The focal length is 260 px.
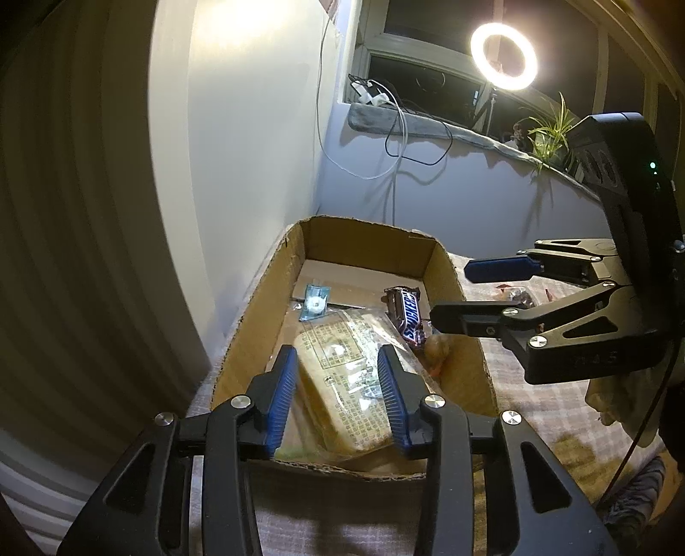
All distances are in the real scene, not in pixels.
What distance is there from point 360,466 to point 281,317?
15.1 cm

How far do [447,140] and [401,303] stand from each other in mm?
607

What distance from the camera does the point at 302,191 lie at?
509 mm

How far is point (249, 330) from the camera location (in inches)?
6.92

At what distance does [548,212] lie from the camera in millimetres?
671

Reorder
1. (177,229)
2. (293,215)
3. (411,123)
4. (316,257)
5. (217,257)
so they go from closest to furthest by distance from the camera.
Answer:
(177,229) < (217,257) < (316,257) < (293,215) < (411,123)

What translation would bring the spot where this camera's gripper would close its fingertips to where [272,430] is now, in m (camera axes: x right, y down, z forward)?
(-0.020, 0.010, -0.060)

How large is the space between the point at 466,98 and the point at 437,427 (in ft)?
5.292

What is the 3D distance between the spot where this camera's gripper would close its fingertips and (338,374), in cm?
4.7

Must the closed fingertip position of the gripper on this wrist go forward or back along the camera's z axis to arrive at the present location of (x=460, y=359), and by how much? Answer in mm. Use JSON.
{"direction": "forward", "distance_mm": 65}

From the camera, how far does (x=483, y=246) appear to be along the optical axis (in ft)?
2.608

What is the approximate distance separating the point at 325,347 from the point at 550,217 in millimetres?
941

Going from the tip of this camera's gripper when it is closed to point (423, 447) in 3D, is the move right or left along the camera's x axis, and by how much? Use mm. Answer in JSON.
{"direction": "right", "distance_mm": 24}

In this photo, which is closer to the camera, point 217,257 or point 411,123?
point 217,257

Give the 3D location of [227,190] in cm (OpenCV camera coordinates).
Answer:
(-9.5, -8.0, 20.0)

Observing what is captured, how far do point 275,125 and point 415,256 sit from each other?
0.770 ft

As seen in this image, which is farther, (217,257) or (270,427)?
(217,257)

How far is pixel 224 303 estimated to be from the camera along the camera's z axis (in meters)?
0.237

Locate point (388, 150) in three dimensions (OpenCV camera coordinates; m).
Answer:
(0.141, -0.377, 0.663)

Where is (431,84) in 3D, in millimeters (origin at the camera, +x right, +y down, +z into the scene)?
(502, -1087, 1056)

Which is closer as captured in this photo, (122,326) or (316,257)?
(122,326)

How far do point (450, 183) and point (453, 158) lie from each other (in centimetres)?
7.9

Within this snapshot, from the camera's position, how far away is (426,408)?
6.9cm

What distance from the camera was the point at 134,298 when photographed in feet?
0.530

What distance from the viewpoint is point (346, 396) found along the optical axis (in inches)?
6.25

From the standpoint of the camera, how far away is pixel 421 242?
0.302 meters

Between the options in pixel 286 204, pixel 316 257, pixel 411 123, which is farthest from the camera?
pixel 411 123
